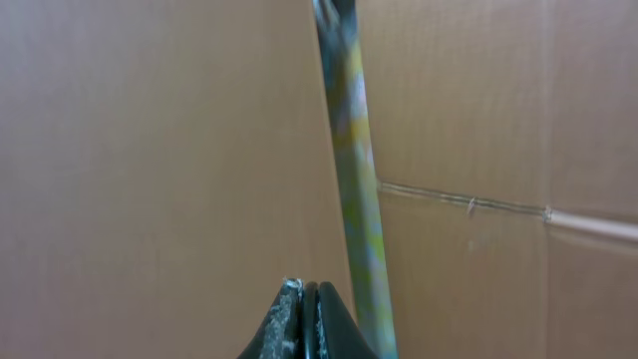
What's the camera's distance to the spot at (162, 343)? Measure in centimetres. 32.5 cm.
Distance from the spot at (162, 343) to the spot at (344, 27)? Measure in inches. Roughly 16.6 in.
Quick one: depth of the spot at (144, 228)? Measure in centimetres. 30.5 cm or so.
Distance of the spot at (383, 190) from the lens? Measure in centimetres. 43.4 cm or so.
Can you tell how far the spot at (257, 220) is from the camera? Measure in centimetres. The camera is 37.4 cm from the spot at (257, 220).
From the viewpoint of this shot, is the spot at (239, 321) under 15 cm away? nope
